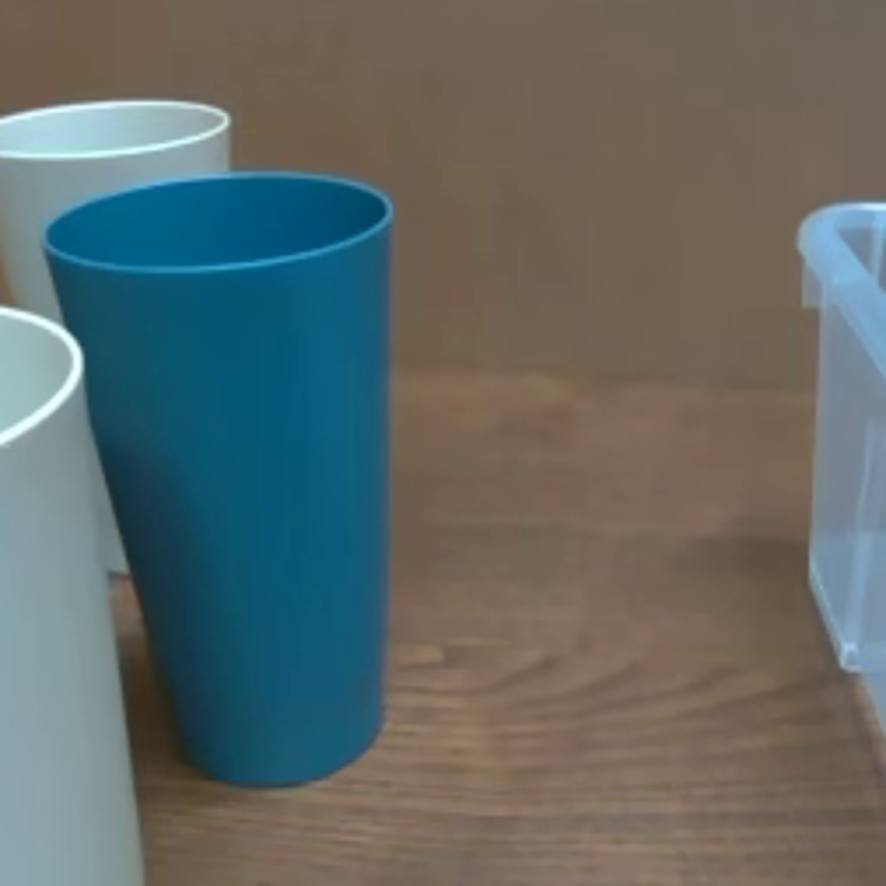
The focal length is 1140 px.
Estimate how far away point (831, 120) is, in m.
0.535
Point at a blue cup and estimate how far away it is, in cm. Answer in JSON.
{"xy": [222, 271], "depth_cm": 25.5}
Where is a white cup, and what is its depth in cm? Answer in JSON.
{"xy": [75, 166], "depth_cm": 35.9}
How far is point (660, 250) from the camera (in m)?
0.580
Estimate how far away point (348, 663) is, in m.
0.337
